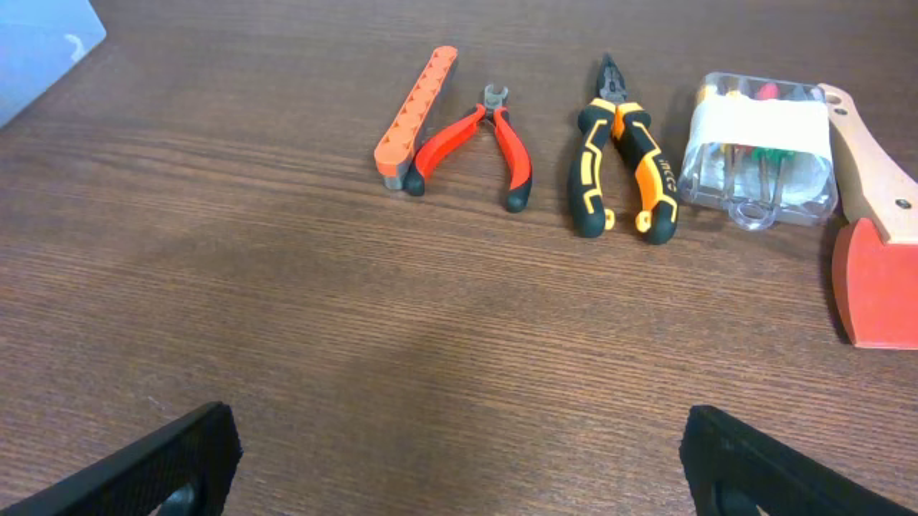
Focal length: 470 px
If the tan handle located at 878,187 were pulled directly toward the orange-and-black pliers located at 456,134, would it move to the left or right in the image? left
For the shortest reach from an image edge to the tan handle located at 878,187, should the arm enter from the left or right edge? right
